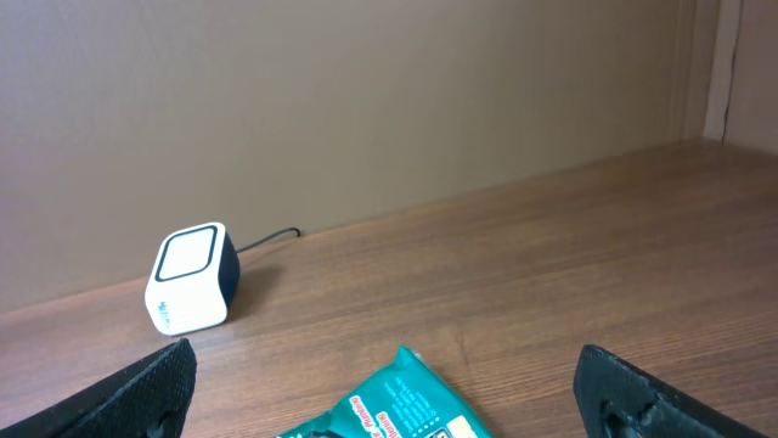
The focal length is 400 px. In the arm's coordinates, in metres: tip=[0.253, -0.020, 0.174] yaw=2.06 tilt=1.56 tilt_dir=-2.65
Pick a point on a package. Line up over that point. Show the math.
Package: pixel (404, 405)
Going straight down, the gripper lands: below the picture
Gap right in the picture: about -0.024 m
Gap up in the picture: about 0.119 m
Picture right, in the arm's axes = (cos(yaw), sin(yaw)) = (cos(2.06), sin(2.06)) = (-0.470, 0.883)
Picture up, in the arm's axes = (-sin(yaw), cos(yaw)) = (-0.883, -0.470)
Move = gap right * picture right + gap up * picture up = -0.024 * (-0.470, 0.883) + 0.119 * (-0.883, -0.470) = (-0.094, -0.077) m
Goal = tip + move = (0.253, -0.020) + (-0.094, -0.077) = (0.159, -0.097) m
Length of the move = sqrt((-0.094)^2 + (-0.077)^2) = 0.122 m
Lined up before moving (within 0.02 m)? 0.122 >= 0.02, so no
